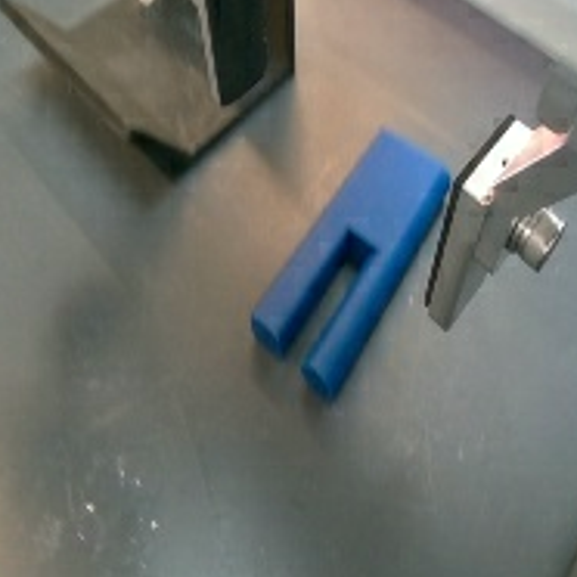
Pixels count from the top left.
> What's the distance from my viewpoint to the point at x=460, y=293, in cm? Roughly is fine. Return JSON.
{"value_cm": 12}
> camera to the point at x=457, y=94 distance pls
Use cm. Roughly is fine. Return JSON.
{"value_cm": 26}
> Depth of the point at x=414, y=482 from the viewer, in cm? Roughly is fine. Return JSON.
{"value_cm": 17}
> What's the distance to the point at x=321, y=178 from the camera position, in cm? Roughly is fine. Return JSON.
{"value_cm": 24}
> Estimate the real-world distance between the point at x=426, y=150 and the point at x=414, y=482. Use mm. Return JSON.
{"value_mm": 131}
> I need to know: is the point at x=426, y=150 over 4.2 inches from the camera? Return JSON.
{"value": true}
